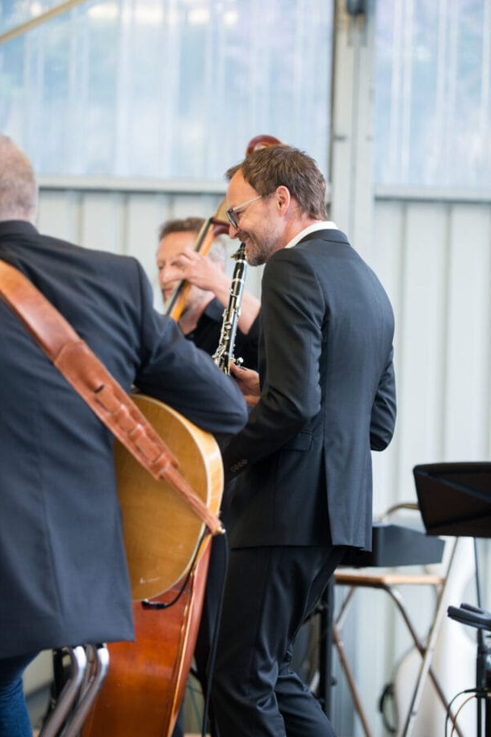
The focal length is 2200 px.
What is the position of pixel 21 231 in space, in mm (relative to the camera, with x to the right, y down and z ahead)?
(-389, -237, 3816)

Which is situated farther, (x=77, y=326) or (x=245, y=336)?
(x=245, y=336)

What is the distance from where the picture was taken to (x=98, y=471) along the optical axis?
3718 mm

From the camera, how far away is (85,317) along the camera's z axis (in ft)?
12.4

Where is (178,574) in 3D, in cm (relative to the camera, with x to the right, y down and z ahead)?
(-12, 38, 400)

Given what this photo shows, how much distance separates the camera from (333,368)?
15.5 ft

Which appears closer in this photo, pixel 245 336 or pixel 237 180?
pixel 237 180

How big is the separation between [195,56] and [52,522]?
21.5 ft

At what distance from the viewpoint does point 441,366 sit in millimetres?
9637

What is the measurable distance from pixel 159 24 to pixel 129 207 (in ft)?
2.79

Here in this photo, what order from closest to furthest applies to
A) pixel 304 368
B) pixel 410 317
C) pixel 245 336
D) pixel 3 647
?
1. pixel 3 647
2. pixel 304 368
3. pixel 245 336
4. pixel 410 317

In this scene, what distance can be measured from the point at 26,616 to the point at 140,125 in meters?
6.64

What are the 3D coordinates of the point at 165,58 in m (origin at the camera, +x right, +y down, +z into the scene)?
(-0.36, -1.40, 9.94)

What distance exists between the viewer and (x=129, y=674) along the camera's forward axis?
179 inches

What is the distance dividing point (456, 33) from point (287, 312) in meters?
5.51

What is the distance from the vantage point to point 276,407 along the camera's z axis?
448 centimetres

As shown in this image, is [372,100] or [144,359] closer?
[144,359]

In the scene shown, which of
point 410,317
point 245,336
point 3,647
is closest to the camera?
point 3,647

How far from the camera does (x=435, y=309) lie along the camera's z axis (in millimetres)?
9669

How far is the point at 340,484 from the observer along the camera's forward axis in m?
4.63

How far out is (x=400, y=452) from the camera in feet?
31.4

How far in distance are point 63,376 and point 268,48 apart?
21.1 feet

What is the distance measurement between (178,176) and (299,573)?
5.47 m
